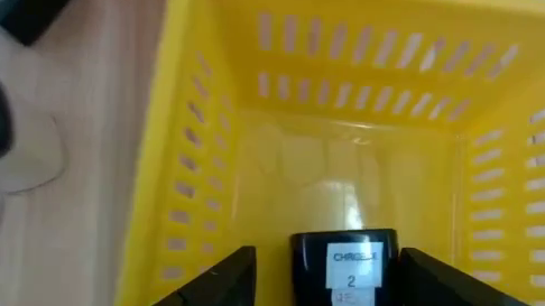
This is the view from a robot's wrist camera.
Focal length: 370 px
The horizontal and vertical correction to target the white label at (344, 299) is 0.3 centimeters right and 0.4 centimeters down.
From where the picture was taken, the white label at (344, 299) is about 9.8 centimeters away.
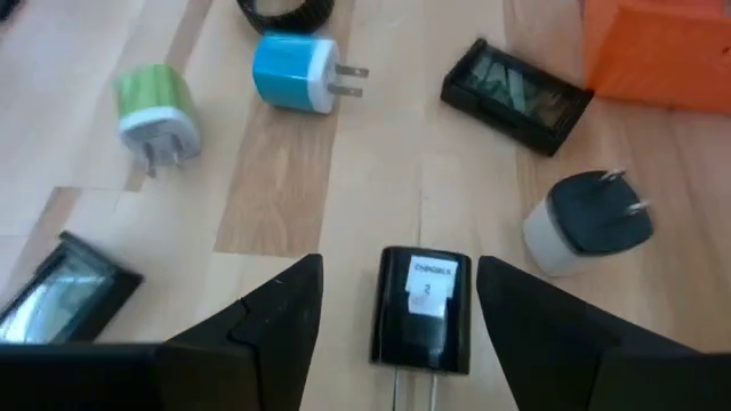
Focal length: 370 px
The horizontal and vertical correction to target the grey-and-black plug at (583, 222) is 6.1 centimeters right and 0.8 centimeters up.
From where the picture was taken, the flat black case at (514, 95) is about 17.4 centimeters away.
